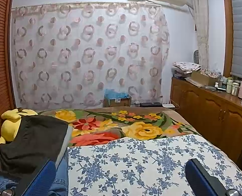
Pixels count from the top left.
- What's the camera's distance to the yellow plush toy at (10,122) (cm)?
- Around 84.5 centimetres
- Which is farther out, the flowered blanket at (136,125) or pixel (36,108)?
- Pixel (36,108)
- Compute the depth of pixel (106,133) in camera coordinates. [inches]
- Around 42.5 inches
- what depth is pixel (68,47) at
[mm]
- Around 1924 millimetres
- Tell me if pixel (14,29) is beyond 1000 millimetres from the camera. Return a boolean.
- True
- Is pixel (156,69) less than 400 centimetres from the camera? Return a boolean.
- True
